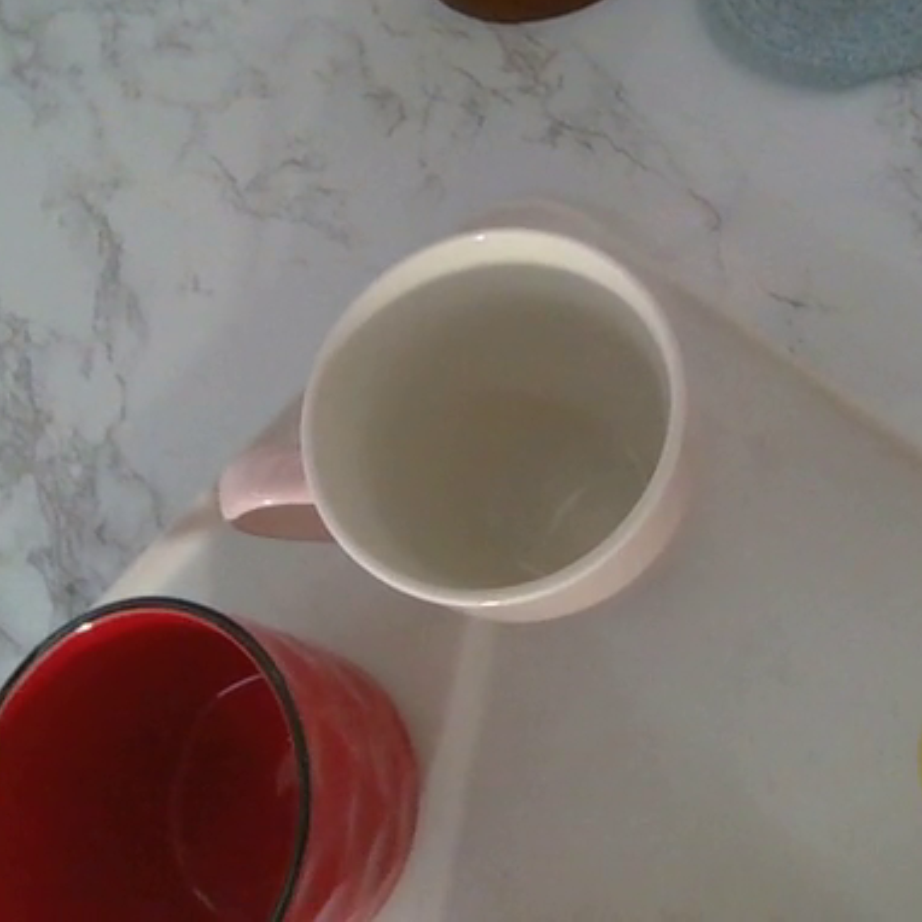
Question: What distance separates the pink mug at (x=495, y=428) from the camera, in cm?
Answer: Approximately 27.5 centimeters

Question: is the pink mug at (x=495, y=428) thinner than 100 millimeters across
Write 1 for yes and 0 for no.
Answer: 1

